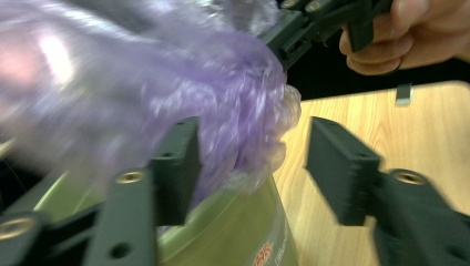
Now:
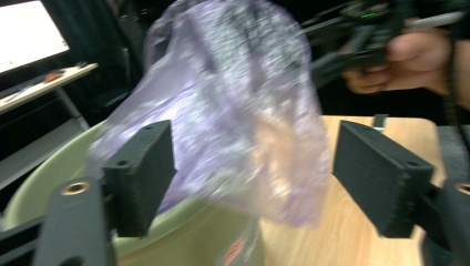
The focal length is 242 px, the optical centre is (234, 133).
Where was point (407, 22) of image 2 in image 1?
out of view
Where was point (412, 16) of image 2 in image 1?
out of view
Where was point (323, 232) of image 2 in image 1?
hidden
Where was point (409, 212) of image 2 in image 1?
on the gripper
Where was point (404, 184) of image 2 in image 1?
on the gripper
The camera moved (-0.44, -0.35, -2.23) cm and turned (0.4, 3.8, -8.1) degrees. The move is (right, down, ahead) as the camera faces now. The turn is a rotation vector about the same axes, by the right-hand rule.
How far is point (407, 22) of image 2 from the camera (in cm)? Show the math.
Same point in image 1: out of view, so can't triangulate
Estimated depth ≈ 23.3 cm
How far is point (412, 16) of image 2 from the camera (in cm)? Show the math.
Same point in image 1: out of view, so can't triangulate
Estimated depth ≈ 23.4 cm
